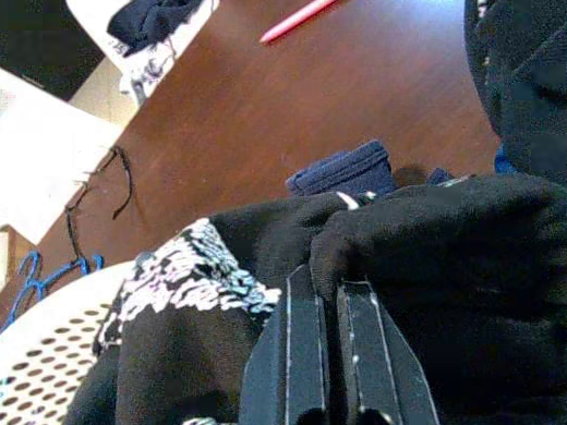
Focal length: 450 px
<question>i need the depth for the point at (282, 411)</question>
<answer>6.2 centimetres</answer>
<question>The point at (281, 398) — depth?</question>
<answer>6.4 centimetres</answer>
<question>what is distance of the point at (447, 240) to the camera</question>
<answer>9.9 centimetres</answer>
